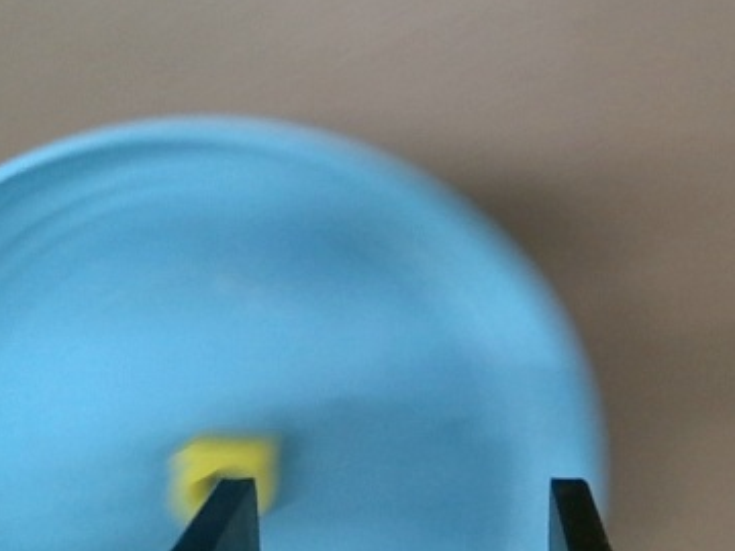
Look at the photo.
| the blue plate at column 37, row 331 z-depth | 21.5 cm. |
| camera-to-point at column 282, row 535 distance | 23.0 cm. |
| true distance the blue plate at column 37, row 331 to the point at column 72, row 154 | 5.2 cm. |
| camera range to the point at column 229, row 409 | 22.2 cm. |
